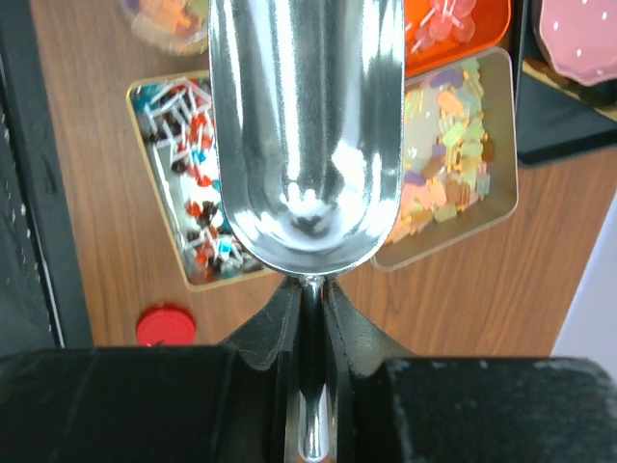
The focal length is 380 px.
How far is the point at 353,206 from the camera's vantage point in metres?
0.113

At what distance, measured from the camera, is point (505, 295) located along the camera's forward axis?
0.570 metres

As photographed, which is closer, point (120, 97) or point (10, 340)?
point (120, 97)

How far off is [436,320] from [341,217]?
1.587 feet

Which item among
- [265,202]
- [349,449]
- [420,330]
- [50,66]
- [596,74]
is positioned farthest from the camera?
[420,330]

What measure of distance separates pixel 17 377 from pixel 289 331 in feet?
0.212

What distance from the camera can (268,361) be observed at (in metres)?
0.072

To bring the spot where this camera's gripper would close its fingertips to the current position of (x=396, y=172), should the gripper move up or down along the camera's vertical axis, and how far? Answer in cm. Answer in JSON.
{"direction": "up", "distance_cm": 3.7}

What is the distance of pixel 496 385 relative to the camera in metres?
0.033

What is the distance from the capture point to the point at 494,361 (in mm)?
35

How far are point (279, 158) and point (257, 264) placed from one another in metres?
0.307

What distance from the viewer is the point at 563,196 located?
0.521m

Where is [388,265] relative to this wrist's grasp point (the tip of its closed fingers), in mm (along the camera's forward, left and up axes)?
(265, -80, -13)

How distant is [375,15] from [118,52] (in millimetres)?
303

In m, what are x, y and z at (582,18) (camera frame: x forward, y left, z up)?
(0.410, -0.292, 0.239)

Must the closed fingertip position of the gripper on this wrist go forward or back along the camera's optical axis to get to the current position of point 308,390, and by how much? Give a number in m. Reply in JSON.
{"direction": "back", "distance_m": 0.041}

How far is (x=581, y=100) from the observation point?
459 mm

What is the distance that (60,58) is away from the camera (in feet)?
1.006

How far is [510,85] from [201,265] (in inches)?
14.03

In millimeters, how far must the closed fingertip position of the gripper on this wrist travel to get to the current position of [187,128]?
255

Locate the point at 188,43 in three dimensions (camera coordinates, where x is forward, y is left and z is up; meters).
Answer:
(0.284, 0.097, 0.146)

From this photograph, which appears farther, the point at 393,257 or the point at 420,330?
the point at 420,330

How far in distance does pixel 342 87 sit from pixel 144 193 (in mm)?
319

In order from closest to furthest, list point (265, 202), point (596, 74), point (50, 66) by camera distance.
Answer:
point (265, 202)
point (50, 66)
point (596, 74)

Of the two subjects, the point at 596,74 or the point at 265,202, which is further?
the point at 596,74

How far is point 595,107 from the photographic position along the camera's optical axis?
0.469 meters

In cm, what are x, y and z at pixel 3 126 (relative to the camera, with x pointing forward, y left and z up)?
(31.2, 26.1, 9.2)
